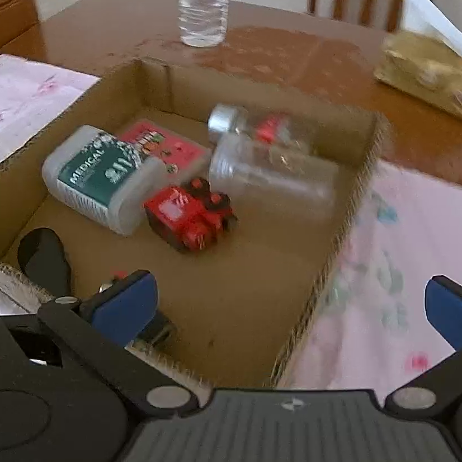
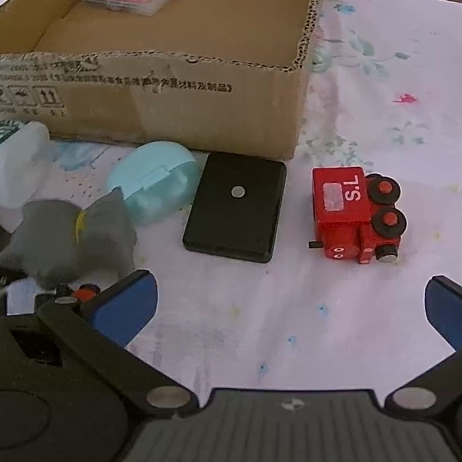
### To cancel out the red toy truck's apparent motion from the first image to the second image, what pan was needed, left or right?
Right

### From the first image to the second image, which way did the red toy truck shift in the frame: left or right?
Right

